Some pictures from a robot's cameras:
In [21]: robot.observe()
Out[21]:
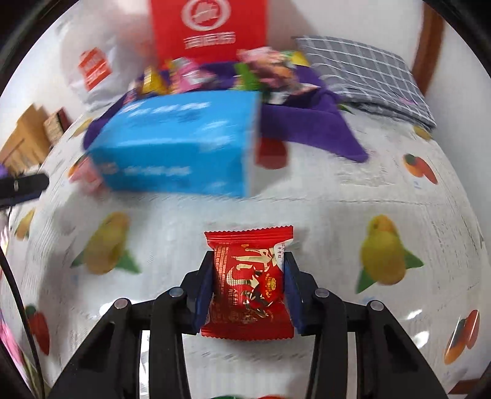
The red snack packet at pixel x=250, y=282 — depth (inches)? About 3.8 inches.
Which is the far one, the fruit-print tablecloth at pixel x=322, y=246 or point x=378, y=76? Point x=378, y=76.
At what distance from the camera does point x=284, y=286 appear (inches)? About 3.8 inches.
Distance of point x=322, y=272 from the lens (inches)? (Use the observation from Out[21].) About 4.9 inches.
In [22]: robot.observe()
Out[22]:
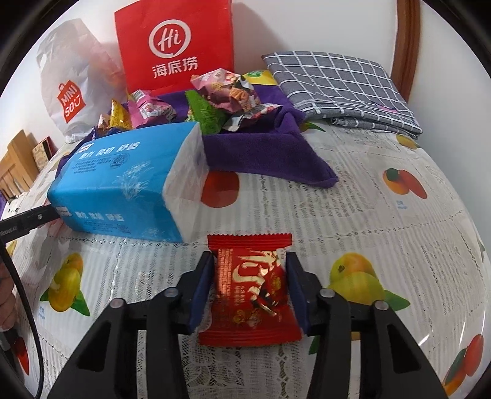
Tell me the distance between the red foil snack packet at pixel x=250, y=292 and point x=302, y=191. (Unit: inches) About 4.1 inches.
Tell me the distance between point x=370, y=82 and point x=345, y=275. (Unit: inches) About 17.7 inches.
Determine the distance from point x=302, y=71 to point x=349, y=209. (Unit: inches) About 12.4 inches.
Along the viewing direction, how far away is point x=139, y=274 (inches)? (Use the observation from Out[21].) About 4.8 inches.
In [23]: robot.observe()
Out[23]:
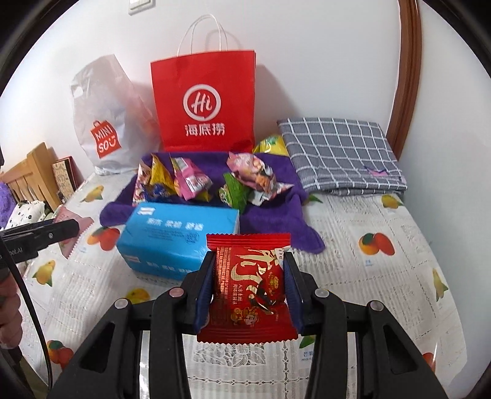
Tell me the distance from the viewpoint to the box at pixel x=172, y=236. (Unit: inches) About 8.2 inches.
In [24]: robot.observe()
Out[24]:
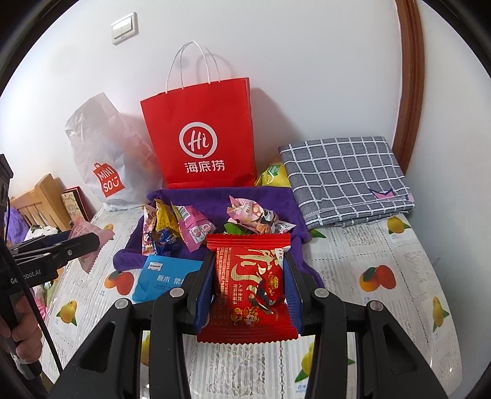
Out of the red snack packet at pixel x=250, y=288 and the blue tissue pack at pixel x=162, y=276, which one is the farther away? The blue tissue pack.
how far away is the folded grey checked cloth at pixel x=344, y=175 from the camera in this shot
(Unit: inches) About 16.3 inches.
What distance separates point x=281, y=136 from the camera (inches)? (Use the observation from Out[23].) About 17.1 inches.
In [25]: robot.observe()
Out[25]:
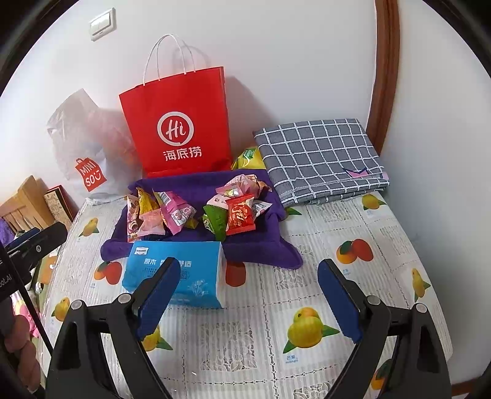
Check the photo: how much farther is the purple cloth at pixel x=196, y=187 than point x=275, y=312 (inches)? About 7.8 inches.
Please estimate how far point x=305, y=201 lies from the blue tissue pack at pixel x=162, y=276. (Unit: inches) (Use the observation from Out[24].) About 11.5 inches.
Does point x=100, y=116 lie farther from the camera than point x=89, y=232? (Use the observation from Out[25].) No.
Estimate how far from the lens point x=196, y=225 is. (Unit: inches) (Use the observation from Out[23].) About 8.7 inches.
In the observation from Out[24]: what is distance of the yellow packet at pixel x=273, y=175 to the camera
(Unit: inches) About 17.3 inches.
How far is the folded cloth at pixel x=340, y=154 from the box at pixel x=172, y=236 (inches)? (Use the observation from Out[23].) About 16.4 inches.
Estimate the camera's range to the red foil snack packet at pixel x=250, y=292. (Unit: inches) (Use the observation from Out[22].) About 3.8 inches.
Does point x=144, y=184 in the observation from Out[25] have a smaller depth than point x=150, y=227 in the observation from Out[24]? No.
